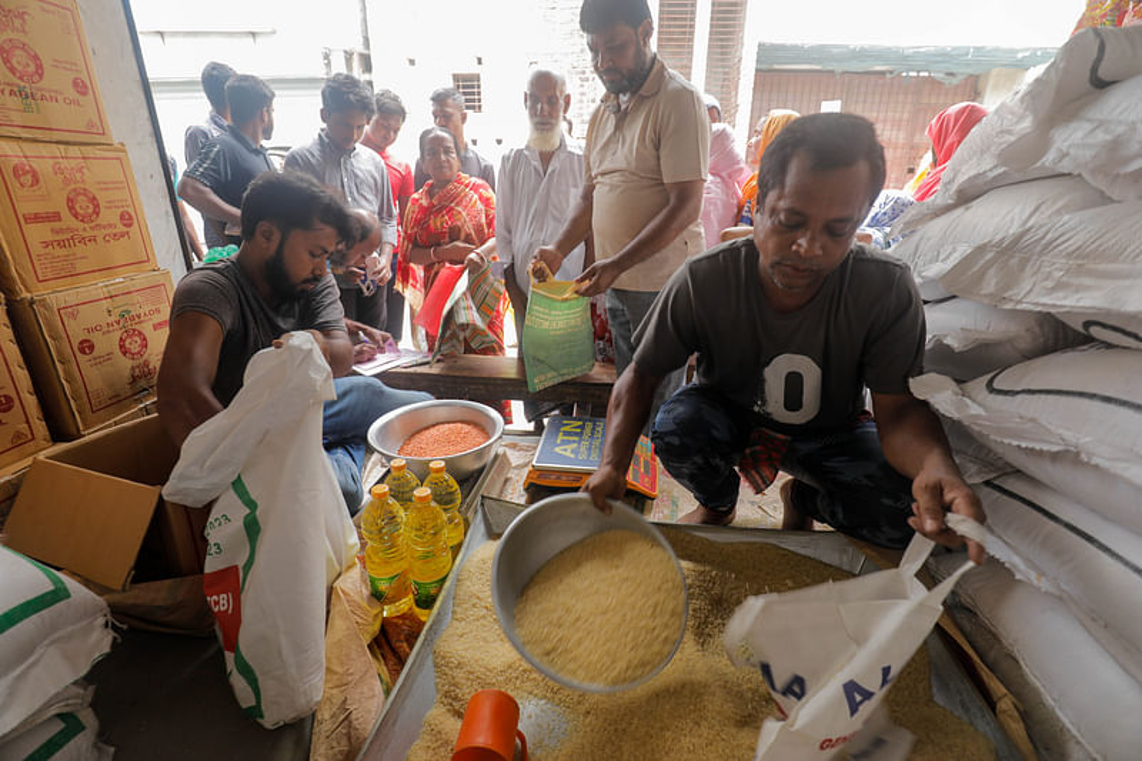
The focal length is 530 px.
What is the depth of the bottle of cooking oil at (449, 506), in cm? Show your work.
Edge pixels: (430, 462), (462, 544)
Real size: about 21.5 cm
Size in pixels = sqrt((462 - 430)^2 + (544 - 462)^2) = 88 px
Depth = focal length * real size / size in pixels = 530 * 21.5 / 88 = 129.5 cm
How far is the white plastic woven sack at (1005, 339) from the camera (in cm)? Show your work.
Edge pixels: (927, 337), (1088, 340)
Real size: about 31.9 cm
Size in pixels = sqrt((1088 - 927)^2 + (340 - 337)^2) = 161 px
Depth = focal length * real size / size in pixels = 530 * 31.9 / 161 = 105.0 cm
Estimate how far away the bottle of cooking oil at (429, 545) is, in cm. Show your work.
Edge pixels: (418, 487), (426, 620)
Real size: about 28.9 cm
Size in pixels = sqrt((426 - 418)^2 + (620 - 487)^2) = 133 px
Depth = focal length * real size / size in pixels = 530 * 28.9 / 133 = 115.2 cm
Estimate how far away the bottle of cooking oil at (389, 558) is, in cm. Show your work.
Edge pixels: (379, 483), (390, 616)
Real size: about 29.4 cm
Size in pixels = sqrt((390 - 379)^2 + (616 - 483)^2) = 133 px
Depth = focal length * real size / size in pixels = 530 * 29.4 / 133 = 117.2 cm
